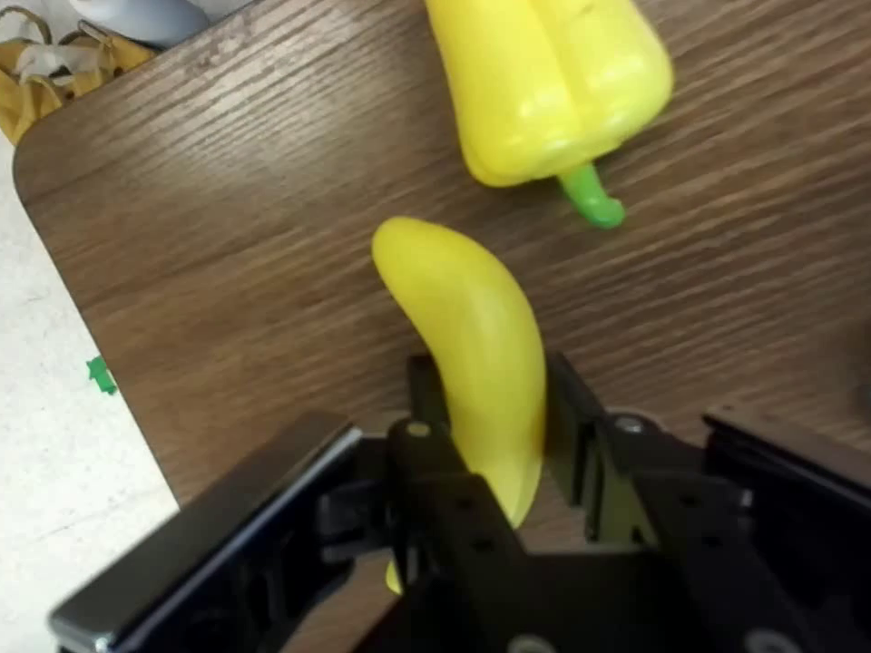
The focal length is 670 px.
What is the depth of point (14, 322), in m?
1.01
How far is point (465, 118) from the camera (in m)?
0.15
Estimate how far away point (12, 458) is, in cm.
106.9
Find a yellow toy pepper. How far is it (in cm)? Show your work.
Pixel: (557, 64)
Endpoints: (455, 113), (657, 113)
Span in pixels = 657 − 455 = 202 px
Physical span ≈ 4.3 cm
Depth = focal length × physical span / span in pixels = 670 × 4.3 / 202 = 14.3 cm
